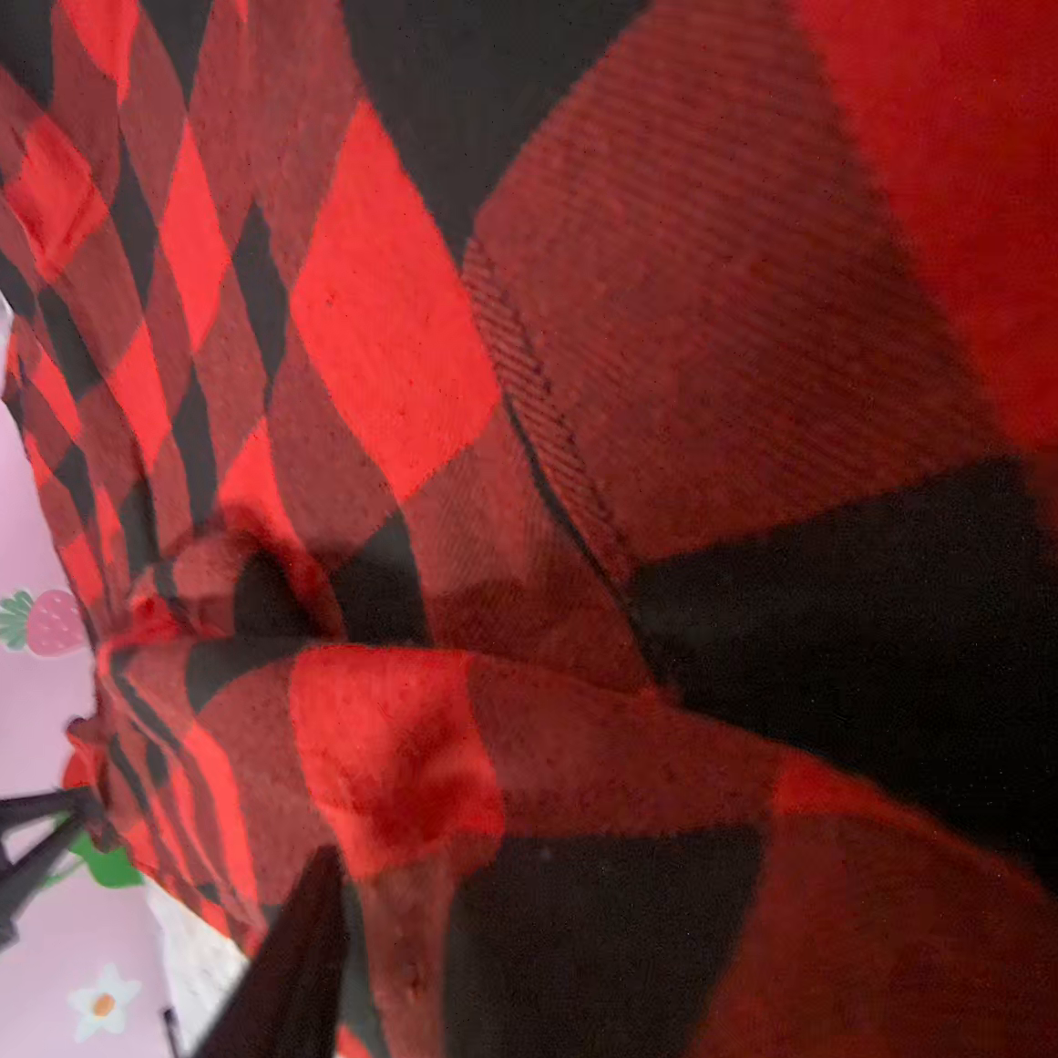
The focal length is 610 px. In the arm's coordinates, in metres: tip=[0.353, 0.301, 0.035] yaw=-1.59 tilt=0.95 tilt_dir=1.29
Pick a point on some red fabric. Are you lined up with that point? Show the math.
Red fabric: at (667, 412)
Going straight down, the gripper lands at: (434, 882)
Offset right in the image ≈ 0.026 m
Offset up in the image ≈ 0.069 m
Image right, in the arm's axes = (cos(yaw), sin(yaw)) = (cos(-1.59), sin(-1.59)) = (-0.019, -1.000)
Image up, in the arm's axes = (-sin(yaw), cos(yaw)) = (1.000, -0.019)
Move = offset right · image right + offset up · image up = 0.026 · (-0.019, -1.000) + 0.069 · (1.000, -0.019) = (0.069, -0.027) m
Goal = tip + move = (0.353, 0.301) + (0.069, -0.027) = (0.422, 0.274) m
Length of the move = √(0.069² + (-0.027)²) = 0.074 m
Lined up (within 0.02 m)? 0.074 ≥ 0.02, so no
